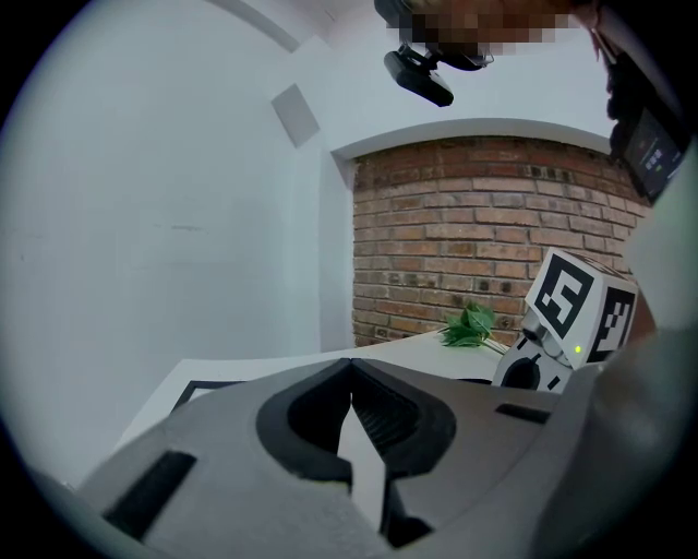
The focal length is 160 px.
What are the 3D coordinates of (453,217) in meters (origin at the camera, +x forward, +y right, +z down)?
(0.499, 0.362, -0.209)

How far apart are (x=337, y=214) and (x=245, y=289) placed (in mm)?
436

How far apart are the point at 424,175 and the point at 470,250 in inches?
12.80

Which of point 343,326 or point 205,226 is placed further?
point 343,326

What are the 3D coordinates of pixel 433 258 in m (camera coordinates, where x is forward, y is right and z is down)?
(0.546, 0.300, -0.070)

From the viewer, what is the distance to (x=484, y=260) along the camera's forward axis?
456 mm

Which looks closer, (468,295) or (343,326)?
(468,295)

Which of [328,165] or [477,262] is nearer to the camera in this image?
[477,262]

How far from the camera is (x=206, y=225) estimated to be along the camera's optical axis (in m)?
0.36

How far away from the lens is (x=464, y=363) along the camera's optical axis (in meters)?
0.30

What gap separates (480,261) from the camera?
46.3 centimetres

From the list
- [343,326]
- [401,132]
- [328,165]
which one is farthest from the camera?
[343,326]

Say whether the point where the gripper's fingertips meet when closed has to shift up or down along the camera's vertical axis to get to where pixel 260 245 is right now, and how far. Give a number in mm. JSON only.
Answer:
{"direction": "up", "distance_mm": 165}

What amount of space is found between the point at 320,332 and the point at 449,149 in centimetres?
85.3

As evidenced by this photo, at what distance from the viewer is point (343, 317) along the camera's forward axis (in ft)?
2.30

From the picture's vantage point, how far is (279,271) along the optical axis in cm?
58.6

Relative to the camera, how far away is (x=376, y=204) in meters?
0.64

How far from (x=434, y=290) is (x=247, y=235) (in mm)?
668

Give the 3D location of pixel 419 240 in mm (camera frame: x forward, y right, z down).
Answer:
(568, 257, -136)

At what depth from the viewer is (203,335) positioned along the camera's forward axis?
35.9 cm

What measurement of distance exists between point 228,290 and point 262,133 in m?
0.58

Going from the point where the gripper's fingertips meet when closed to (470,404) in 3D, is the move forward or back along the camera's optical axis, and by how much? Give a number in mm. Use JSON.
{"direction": "back", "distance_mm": 64}

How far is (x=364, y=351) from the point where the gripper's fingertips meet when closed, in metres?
0.31

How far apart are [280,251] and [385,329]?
0.52 meters

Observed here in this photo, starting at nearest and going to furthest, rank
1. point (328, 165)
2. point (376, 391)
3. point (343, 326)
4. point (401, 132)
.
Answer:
point (376, 391) < point (401, 132) < point (328, 165) < point (343, 326)

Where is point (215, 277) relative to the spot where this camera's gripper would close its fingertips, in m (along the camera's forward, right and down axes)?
(0.285, -0.392, -0.053)

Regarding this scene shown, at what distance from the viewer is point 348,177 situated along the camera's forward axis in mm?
666
